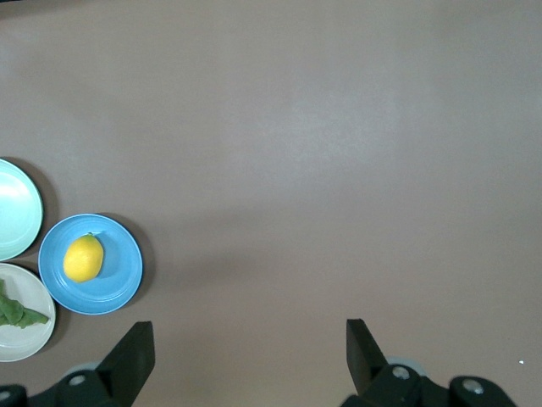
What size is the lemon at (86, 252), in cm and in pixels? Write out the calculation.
Real size ≈ 8.2 cm
Endpoints: (73, 279), (95, 237)
Size in the image = √((95 - 73)² + (279 - 237)²) = 47 px
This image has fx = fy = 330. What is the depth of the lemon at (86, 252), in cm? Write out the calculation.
Distance = focal length × real size / size in the image = 330 × 8.2 / 47 = 57.6 cm
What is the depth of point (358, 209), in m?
0.635
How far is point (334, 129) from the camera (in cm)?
62.0
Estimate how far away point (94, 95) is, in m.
0.613
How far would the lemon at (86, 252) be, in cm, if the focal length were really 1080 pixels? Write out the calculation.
Distance = focal length × real size / size in the image = 1080 × 8.2 / 47 = 188.4 cm
